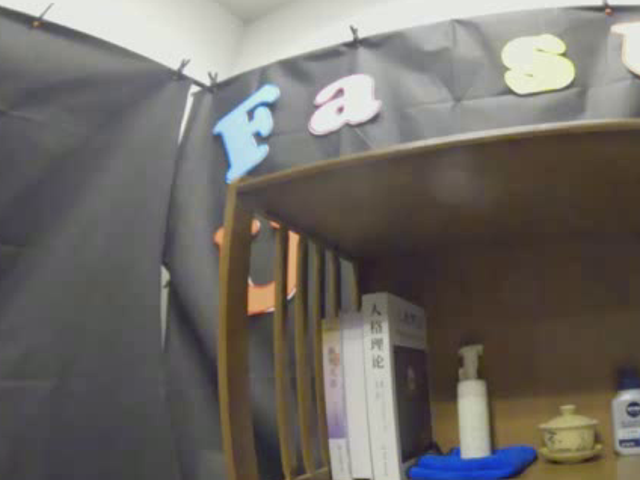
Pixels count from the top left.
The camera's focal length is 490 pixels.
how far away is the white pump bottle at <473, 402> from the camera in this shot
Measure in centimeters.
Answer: 60.7cm
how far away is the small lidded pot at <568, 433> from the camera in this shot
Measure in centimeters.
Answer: 49.9cm
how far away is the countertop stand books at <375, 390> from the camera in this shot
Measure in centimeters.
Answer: 56.8cm
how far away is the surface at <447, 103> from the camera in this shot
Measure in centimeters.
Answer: 128.8cm
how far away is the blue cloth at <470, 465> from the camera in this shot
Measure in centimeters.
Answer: 49.5cm
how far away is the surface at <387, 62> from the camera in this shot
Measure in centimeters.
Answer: 146.2cm
